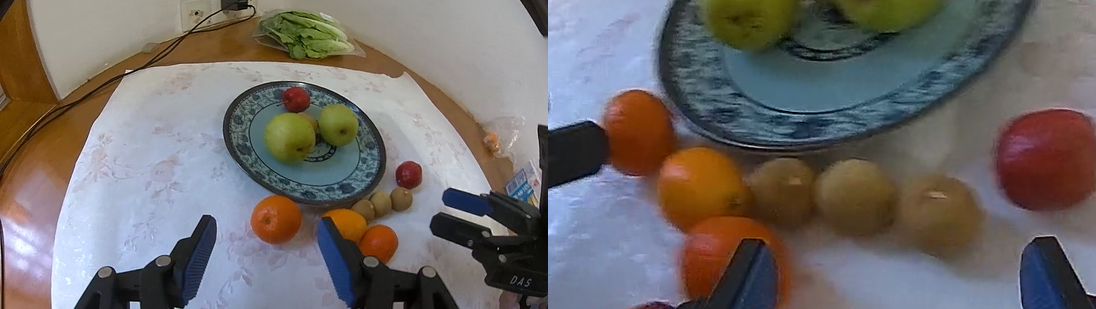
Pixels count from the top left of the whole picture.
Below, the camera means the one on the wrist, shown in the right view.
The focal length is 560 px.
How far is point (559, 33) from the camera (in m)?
0.31
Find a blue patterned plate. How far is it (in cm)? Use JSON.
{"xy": [1001, 3], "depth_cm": 21.8}
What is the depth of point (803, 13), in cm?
25.1
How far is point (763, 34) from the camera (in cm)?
22.3
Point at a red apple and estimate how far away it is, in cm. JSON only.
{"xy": [1048, 158], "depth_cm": 15.4}
